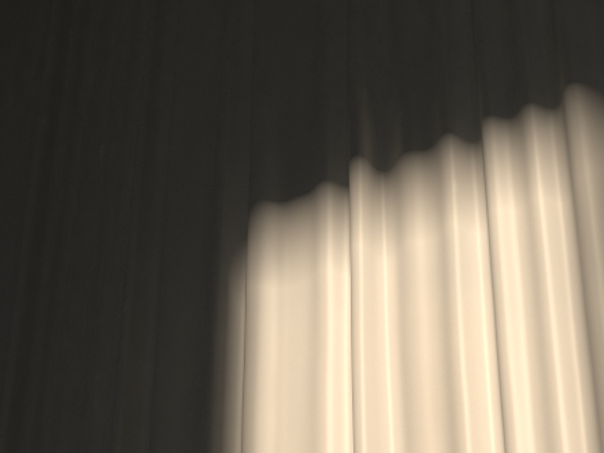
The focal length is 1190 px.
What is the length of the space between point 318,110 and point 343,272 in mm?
897

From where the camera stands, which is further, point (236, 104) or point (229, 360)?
point (236, 104)

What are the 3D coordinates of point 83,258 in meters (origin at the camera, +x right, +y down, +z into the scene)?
(-1.15, 0.18, 6.37)

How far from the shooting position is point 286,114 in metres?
5.94

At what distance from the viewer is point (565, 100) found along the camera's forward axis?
16.2 feet

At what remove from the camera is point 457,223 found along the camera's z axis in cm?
498

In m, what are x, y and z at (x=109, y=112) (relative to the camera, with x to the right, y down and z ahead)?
(-1.07, -0.62, 6.84)

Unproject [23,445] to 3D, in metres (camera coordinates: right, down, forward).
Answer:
(-1.39, 1.09, 5.90)

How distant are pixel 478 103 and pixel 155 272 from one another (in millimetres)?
1863

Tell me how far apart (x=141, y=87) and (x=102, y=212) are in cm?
75

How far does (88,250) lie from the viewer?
252 inches

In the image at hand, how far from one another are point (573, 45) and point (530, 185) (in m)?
0.65

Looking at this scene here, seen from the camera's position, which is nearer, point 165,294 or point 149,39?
point 165,294

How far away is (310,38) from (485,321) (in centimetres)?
199

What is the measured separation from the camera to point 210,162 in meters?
6.13

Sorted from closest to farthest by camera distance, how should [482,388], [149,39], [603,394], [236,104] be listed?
[603,394] → [482,388] → [236,104] → [149,39]

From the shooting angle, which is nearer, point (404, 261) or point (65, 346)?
point (404, 261)

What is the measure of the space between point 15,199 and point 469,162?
295 cm

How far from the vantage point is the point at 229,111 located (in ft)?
20.2

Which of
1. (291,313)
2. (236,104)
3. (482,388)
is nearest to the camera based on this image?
(482,388)

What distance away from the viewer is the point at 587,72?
4.97 meters

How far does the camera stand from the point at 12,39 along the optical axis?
25.5ft

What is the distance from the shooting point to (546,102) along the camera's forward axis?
5.06m
